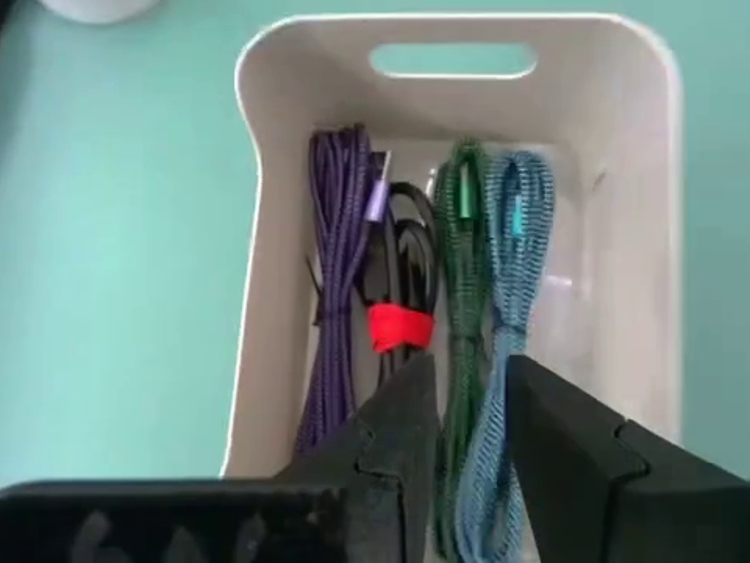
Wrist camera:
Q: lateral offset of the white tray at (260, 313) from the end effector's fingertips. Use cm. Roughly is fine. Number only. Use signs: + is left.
7
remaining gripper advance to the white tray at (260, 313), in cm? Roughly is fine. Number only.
8
